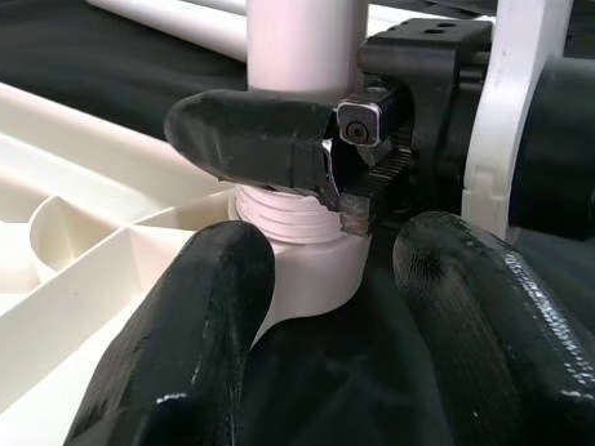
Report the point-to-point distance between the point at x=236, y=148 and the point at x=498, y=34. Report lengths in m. Around 0.072 metres, point to point.
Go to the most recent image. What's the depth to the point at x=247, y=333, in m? Estimated at 0.082 metres.
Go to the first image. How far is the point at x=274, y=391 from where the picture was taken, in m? Maybe 0.184 metres.
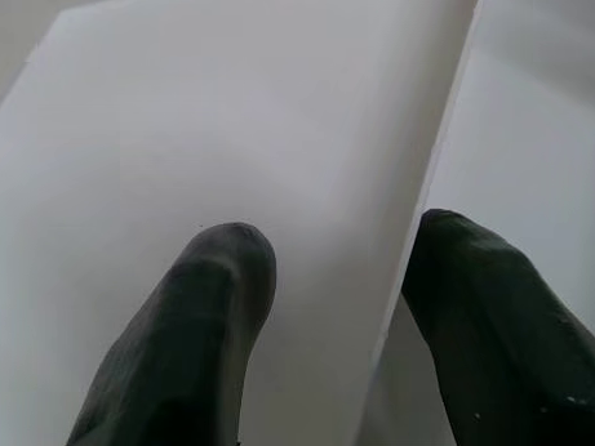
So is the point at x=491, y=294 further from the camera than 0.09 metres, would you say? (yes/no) no
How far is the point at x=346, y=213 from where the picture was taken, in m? Approximately 0.123 metres.
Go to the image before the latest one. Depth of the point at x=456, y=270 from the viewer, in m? 0.076 metres.
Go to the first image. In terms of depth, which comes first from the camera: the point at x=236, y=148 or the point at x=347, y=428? Looks like the point at x=236, y=148.
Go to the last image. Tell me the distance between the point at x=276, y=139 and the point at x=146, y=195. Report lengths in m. About 0.038 metres.
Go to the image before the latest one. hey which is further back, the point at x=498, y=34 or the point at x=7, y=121 the point at x=7, y=121
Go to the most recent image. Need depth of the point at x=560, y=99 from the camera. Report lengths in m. Estimated at 0.145 metres.
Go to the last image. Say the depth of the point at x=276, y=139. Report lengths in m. 0.142 metres or so.
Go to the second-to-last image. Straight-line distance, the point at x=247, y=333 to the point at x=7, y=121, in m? 0.257 metres or so.
